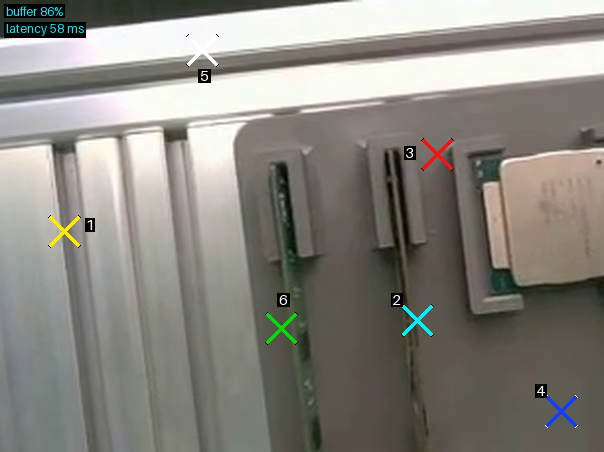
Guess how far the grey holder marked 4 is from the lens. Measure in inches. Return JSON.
{"answer_in": 10.3}

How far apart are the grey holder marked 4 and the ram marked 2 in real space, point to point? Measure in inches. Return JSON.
{"answer_in": 2.4}

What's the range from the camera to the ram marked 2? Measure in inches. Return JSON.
{"answer_in": 10.4}

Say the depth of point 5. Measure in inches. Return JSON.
{"answer_in": 11.1}

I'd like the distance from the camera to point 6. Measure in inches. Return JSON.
{"answer_in": 10.6}

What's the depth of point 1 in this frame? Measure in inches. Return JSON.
{"answer_in": 11.2}

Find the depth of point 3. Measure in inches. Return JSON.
{"answer_in": 10.5}

